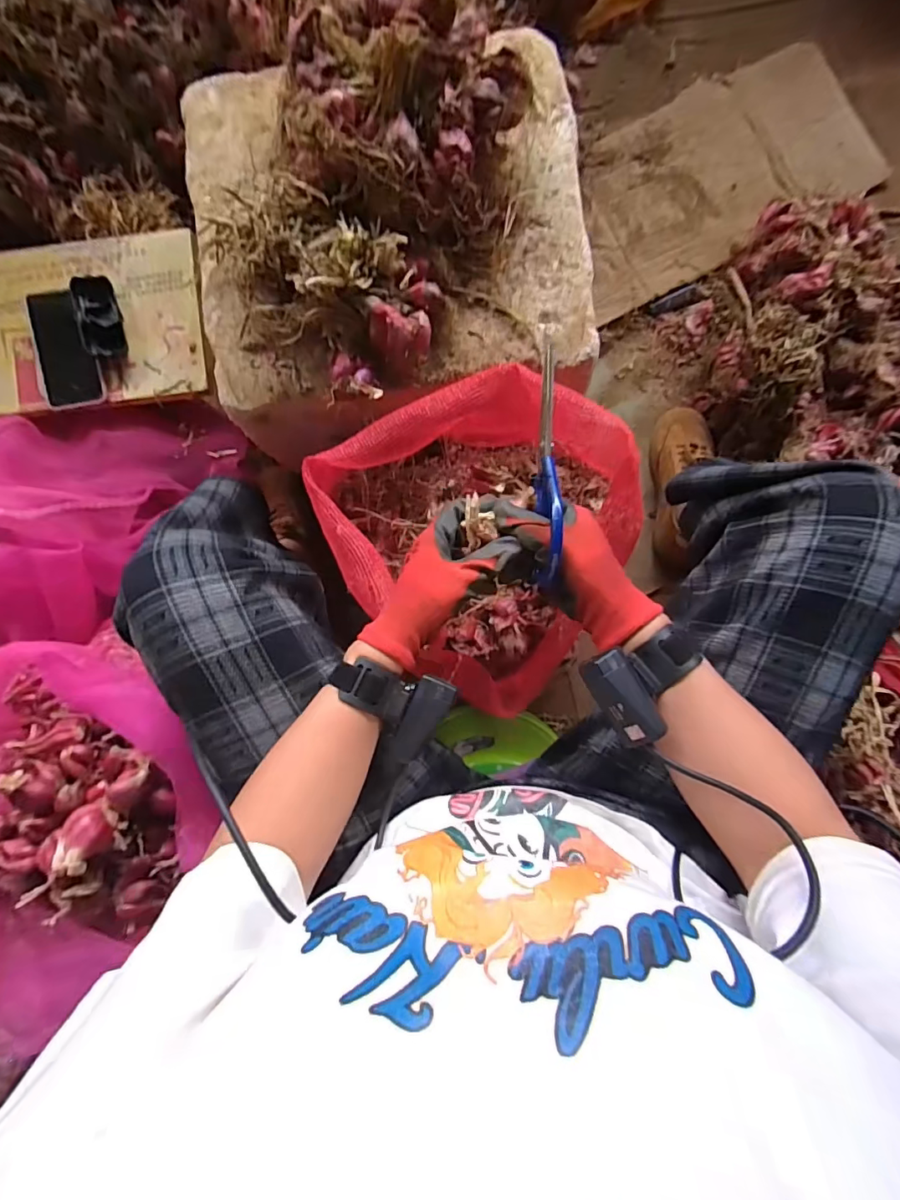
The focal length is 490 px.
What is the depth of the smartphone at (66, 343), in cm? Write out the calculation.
Edges: (53, 292), (77, 406)
Physical size across the line of sight ≈ 16.0 cm
Size in pixels = √((77 − 53)² + (406 − 292)²) = 116 px
Depth = focal length × physical size ÷ size in pixels = 490 × 16.0 ÷ 116 = 67.6 cm
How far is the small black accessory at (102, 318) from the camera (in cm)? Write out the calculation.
Edges: (90, 276), (108, 360)
Physical size across the line of sight ≈ 11.8 cm
Size in pixels = √((108 − 90)² + (360 − 276)²) = 86 px
Depth = focal length × physical size ÷ size in pixels = 490 × 11.8 ÷ 86 = 67.2 cm
